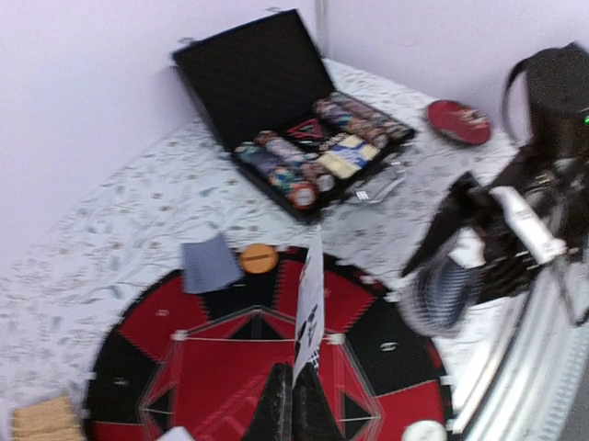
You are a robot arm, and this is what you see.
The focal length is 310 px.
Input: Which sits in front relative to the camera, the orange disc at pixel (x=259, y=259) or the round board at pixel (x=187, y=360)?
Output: round board
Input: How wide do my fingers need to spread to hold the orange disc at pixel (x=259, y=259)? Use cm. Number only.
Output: 5.3
